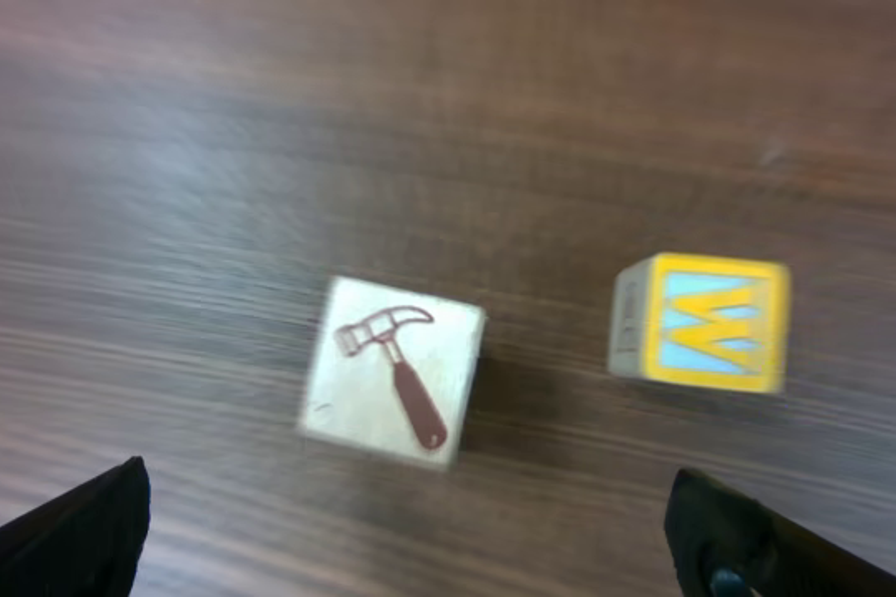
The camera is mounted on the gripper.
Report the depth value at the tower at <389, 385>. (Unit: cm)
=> 9.8 centimeters
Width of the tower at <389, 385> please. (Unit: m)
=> 0.030 meters
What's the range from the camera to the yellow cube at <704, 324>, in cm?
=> 12.5 centimeters
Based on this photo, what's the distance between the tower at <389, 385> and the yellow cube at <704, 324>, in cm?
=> 7.8 centimeters
